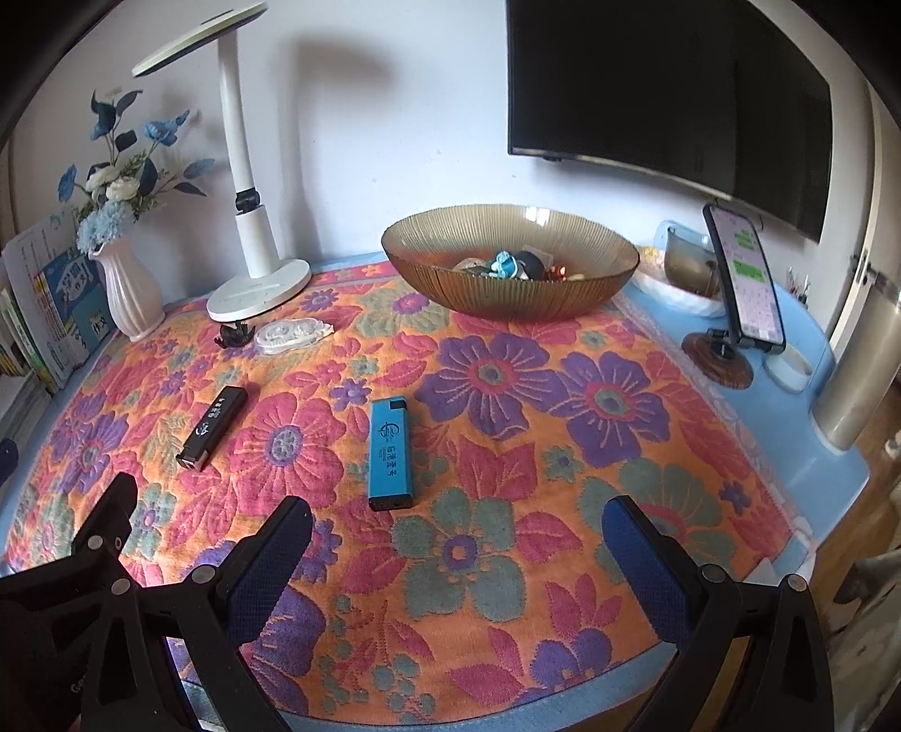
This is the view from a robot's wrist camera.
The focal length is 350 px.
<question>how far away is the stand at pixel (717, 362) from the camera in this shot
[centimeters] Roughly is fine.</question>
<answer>28 cm.</answer>
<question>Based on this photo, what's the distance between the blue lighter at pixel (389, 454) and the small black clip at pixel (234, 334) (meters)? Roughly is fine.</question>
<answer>0.25 m.</answer>
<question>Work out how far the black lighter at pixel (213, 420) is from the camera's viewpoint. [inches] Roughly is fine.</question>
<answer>9 in.</answer>
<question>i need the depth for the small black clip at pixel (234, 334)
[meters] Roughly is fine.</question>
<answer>0.31 m.</answer>
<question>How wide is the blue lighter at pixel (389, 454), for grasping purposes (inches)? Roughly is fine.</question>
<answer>1 in.</answer>
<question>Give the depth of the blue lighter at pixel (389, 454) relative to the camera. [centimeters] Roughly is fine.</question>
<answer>20 cm.</answer>
